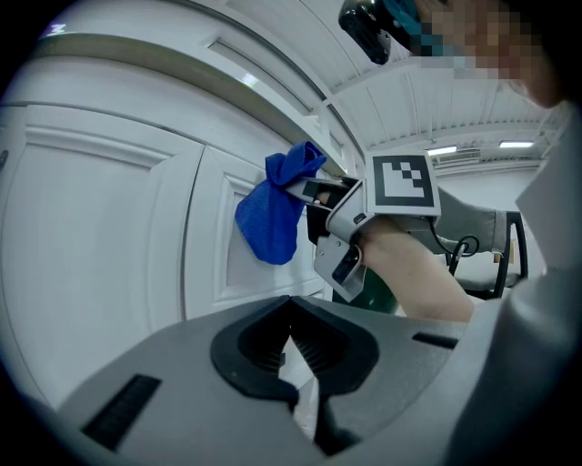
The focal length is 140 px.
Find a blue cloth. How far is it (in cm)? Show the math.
Position in the image: (267, 216)
Edge pixels: (256, 257), (294, 145)
Size in the image = √((294 - 256)² + (257 - 145)²) = 118 px
True size ≈ 15.7 cm
Depth = focal length · true size / size in the image = 140 · 15.7 / 118 = 18.6 cm
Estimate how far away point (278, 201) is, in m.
0.183
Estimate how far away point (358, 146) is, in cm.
243.8
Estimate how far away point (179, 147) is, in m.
0.117
